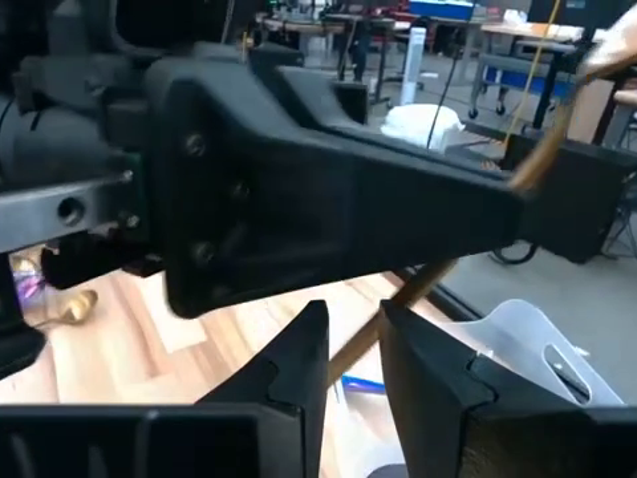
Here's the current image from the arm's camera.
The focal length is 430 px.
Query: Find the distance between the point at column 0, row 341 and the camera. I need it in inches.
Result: around 3.3in
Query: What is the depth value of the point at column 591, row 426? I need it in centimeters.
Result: around 3.9cm
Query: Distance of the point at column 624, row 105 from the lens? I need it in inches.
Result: around 89.9in
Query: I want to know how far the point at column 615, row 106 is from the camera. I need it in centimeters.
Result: around 249.4cm
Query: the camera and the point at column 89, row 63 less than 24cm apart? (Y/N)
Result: Y
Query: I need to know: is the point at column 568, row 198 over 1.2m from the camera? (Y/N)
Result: Y
